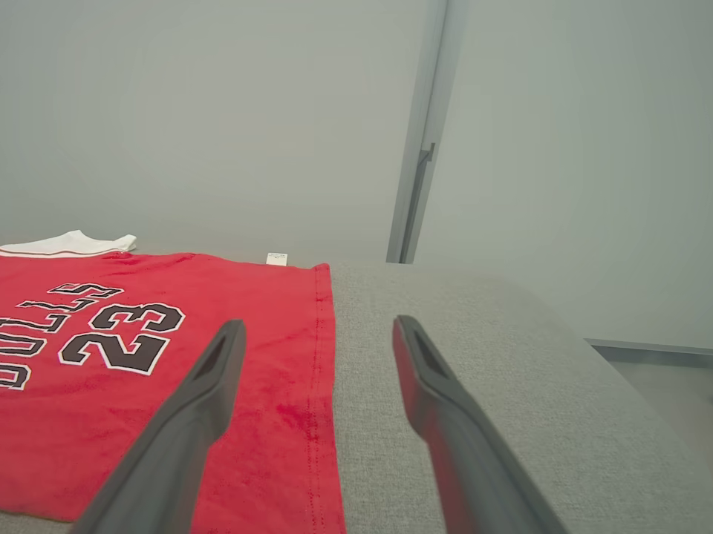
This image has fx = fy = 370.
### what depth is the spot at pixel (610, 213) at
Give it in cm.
Close to 86.1 cm.

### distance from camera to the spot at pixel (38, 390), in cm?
About 22.4 cm.

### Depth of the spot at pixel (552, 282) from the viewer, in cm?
92.7 cm from the camera.

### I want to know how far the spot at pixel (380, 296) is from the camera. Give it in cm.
Approximately 43.1 cm.

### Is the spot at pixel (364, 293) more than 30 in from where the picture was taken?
No.

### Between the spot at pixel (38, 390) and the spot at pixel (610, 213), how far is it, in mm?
1018 mm or so.

